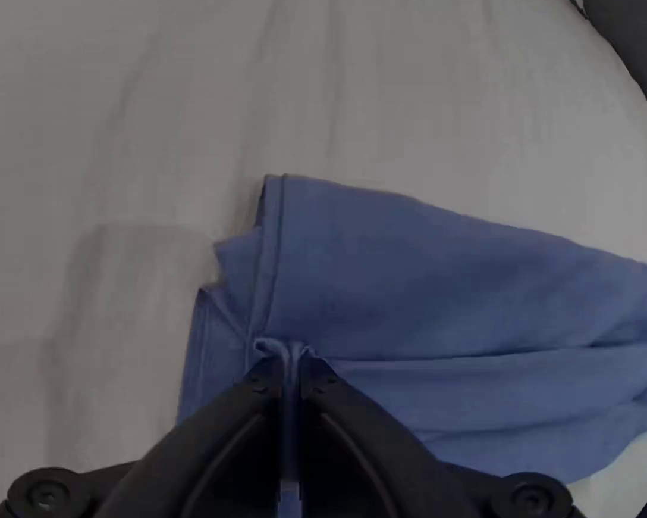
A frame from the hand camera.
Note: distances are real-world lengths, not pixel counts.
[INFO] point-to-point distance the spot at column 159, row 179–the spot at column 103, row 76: 6.7 cm.
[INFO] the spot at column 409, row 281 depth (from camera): 13.8 cm.
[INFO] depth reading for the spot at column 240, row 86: 14.6 cm.
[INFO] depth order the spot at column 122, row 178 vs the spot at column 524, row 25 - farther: The spot at column 524, row 25.
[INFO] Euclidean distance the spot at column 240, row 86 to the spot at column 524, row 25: 45.1 cm.
